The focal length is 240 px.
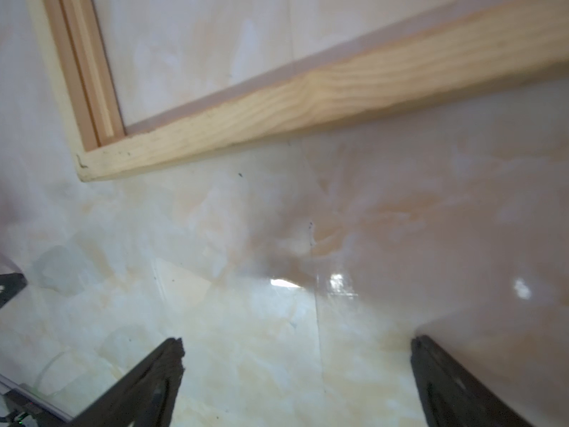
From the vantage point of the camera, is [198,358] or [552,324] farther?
[198,358]

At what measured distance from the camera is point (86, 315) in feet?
0.722

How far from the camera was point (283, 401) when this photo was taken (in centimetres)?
13.3

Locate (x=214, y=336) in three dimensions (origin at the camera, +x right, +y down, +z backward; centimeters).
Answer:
(-4.2, 7.0, -14.7)

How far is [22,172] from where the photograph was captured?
215 mm

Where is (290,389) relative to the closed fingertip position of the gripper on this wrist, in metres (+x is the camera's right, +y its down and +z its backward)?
(0.000, 0.038, -0.034)

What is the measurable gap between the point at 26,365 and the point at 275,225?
452 millimetres

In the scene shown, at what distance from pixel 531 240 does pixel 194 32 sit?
0.147 m

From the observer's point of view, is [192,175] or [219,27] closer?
[219,27]

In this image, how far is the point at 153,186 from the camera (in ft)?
0.469

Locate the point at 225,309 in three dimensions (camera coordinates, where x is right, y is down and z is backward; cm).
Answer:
(-3.3, 5.1, -13.8)

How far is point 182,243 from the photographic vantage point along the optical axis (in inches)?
5.61

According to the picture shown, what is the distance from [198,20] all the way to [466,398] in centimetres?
15.9

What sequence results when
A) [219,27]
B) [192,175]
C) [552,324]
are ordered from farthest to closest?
[192,175], [219,27], [552,324]

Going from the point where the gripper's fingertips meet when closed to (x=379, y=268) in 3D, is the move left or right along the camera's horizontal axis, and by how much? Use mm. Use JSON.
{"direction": "right", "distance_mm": 34}

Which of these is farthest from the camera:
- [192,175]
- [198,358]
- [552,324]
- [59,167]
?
[59,167]

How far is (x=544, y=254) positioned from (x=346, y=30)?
0.300 ft

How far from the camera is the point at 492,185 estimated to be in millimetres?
71

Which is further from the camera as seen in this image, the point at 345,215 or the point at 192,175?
the point at 192,175

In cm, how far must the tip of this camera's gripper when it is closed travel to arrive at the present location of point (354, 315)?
3.0

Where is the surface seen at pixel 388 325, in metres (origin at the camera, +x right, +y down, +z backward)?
(0.043, 0.043, -0.096)

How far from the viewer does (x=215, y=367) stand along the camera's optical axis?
153 millimetres

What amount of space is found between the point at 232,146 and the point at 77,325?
0.248m

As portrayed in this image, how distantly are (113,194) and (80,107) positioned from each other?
0.050 metres

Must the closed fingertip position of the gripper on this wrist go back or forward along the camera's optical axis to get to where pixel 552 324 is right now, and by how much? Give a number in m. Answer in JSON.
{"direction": "back", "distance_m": 0.023}

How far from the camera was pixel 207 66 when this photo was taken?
10.9 cm

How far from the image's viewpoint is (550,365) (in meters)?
0.073
